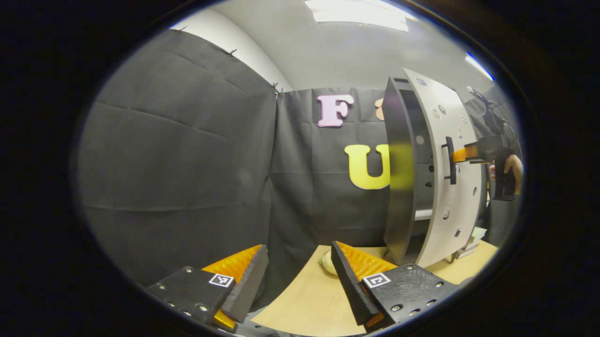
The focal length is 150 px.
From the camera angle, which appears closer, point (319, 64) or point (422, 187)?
point (422, 187)

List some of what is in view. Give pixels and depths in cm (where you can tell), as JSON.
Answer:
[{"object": "shelf", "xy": [423, 214], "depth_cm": 39.8}, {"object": "cabinet", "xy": [398, 186], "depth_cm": 55.7}, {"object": "dark vertical handle", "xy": [452, 164]}, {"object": "pale wooden table", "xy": [309, 299]}]

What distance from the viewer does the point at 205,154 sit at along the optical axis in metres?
0.578

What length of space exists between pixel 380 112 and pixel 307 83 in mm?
2109

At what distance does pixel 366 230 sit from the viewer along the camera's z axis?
84.1 cm

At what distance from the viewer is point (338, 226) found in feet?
2.982

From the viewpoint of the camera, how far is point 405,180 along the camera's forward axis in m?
0.479

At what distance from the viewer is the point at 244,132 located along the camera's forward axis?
838 mm

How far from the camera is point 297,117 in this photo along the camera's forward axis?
3.588 feet

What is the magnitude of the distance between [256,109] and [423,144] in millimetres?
1108

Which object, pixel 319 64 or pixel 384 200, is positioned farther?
pixel 319 64

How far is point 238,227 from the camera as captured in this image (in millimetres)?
732

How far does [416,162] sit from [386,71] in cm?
237.4

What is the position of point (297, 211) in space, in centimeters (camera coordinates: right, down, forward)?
(-1.4, 32.8, 100.0)

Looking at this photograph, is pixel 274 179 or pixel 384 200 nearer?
pixel 384 200

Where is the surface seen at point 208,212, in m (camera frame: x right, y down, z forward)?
(-0.415, 0.222, 0.571)

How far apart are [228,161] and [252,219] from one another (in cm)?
43.1

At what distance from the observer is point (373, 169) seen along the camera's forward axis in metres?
0.875
